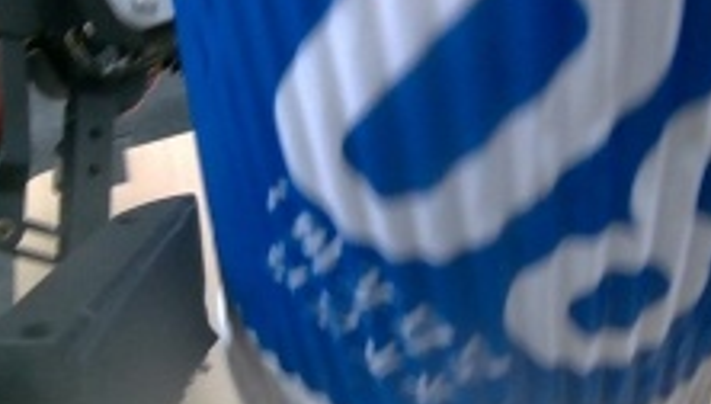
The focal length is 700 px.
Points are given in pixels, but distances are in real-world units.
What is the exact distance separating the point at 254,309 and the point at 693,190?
4.3cm

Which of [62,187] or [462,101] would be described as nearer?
[462,101]

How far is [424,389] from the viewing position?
2.59 inches

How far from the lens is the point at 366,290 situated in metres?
0.061

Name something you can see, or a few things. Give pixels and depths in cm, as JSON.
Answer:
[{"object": "top cup", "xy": [498, 126], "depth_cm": 5.0}]

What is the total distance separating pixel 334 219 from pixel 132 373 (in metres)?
0.032

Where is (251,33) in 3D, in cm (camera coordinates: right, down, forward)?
(-0.8, -1.3, 5.3)

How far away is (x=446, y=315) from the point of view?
0.199ft

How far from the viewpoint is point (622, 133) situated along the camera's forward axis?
51 millimetres

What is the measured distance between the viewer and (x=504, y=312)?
0.196ft

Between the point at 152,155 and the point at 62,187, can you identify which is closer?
the point at 62,187

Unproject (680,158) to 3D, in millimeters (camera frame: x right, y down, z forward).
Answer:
(26, -3, 54)

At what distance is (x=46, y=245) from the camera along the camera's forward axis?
0.207 metres

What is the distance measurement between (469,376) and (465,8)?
3.4 centimetres

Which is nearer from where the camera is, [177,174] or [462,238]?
[462,238]

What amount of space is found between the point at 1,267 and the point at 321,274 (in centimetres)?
145.4

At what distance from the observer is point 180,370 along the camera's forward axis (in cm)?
8.6

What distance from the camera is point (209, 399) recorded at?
1.365ft
